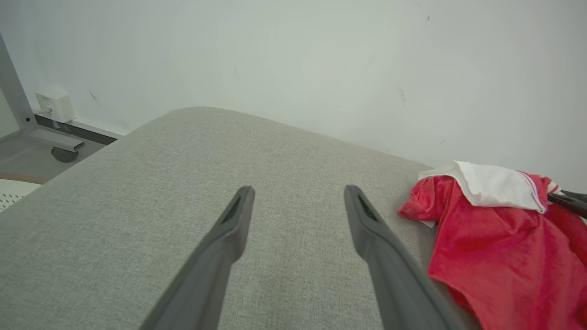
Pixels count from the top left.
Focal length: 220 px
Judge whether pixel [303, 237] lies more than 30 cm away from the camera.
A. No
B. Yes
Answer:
A
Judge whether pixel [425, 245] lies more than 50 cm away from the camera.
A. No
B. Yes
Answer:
A
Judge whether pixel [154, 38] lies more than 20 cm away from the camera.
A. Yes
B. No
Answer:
A
